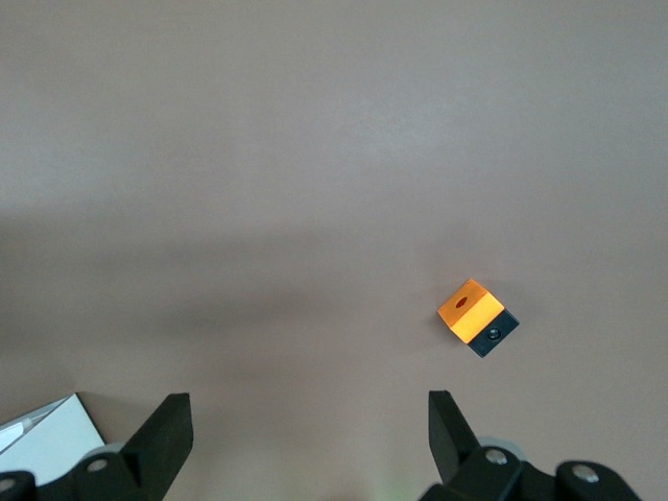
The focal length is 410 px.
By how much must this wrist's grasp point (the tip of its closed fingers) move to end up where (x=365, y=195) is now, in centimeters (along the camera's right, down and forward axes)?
(5.3, -14.1, 41.7)

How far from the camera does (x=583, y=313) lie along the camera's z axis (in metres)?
0.613

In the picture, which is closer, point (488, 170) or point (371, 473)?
point (488, 170)

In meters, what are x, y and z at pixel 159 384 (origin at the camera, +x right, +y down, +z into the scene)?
(-0.283, 0.211, 0.640)

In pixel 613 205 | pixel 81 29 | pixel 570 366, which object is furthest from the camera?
pixel 570 366

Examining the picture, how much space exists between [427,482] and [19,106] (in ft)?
2.783

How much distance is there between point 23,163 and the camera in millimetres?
575

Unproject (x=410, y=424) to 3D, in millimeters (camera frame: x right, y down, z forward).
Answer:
(120, 279, 652)

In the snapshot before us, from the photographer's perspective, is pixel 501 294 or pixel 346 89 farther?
pixel 501 294

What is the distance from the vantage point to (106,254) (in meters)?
0.600

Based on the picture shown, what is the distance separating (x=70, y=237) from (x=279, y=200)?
31.8 cm

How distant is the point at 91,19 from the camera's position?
53.8 cm

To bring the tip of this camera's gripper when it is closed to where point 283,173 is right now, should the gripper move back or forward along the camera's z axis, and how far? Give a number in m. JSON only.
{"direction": "forward", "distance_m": 0.412}

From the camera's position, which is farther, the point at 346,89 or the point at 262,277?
the point at 262,277

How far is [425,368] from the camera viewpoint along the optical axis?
633 millimetres

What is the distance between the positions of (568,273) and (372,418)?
37.7cm

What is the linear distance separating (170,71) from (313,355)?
1.505ft

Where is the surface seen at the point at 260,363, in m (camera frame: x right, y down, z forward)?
(-0.119, 0.175, 0.633)

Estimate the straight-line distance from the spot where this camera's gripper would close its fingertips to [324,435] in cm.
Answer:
54.9

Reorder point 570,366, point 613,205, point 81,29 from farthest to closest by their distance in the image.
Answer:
point 570,366 → point 613,205 → point 81,29

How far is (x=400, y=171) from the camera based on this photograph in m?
0.574

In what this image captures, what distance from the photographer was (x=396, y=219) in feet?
1.928

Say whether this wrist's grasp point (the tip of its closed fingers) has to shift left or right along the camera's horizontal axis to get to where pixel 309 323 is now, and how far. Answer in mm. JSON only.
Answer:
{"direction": "left", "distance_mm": 31}

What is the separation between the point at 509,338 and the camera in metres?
0.622

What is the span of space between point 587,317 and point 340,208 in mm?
413

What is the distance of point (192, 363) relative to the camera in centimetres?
63.3

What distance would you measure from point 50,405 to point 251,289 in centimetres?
37.6
